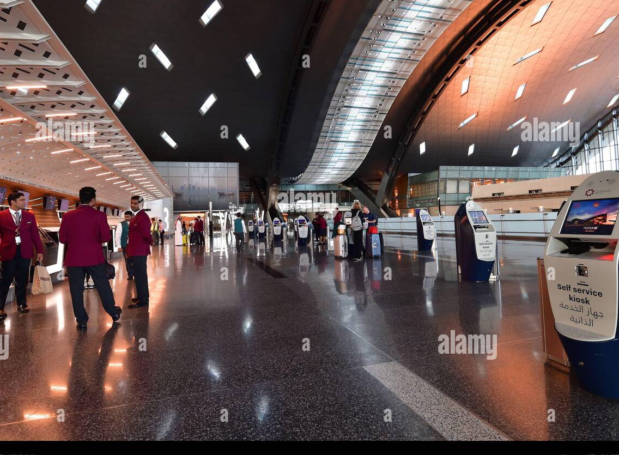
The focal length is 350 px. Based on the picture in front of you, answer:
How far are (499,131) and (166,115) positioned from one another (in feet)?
124

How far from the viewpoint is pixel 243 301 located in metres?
6.13

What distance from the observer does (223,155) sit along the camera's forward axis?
3940 centimetres

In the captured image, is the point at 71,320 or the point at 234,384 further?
the point at 71,320

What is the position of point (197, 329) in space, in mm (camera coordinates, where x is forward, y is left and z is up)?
(4464, 1418, -1292)

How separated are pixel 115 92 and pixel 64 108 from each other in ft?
67.0

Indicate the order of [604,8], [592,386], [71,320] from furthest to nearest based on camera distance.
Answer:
1. [604,8]
2. [71,320]
3. [592,386]

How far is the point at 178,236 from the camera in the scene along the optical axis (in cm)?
2659

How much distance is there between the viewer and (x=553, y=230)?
2778mm

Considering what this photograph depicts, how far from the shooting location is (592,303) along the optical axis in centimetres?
233

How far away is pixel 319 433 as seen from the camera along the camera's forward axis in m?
2.04

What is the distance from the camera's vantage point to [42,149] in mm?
11903

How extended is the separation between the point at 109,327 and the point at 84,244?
3.83 feet

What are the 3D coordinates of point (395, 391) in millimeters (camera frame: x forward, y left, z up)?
(2557, -620, -1186)

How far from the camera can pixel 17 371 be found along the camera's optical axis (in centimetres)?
326

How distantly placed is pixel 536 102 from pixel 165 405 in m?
47.6

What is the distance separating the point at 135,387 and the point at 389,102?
3443cm

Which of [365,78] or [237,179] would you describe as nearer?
[365,78]

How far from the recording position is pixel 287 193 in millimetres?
60404

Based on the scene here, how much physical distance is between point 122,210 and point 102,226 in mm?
28356

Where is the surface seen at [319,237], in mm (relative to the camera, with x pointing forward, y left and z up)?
(19346, -552, -541)
